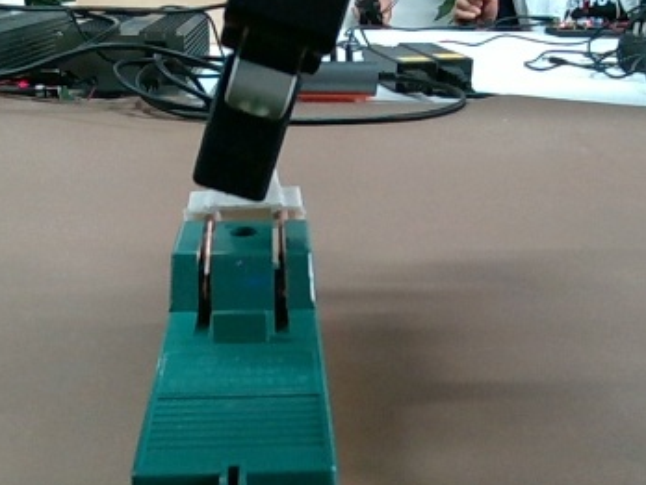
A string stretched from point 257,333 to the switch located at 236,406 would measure 3.1 cm.
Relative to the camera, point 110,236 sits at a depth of 34.6 cm.
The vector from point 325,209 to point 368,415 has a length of 18.8 cm.
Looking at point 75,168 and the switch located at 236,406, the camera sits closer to the switch located at 236,406.
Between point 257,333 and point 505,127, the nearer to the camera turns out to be point 257,333.
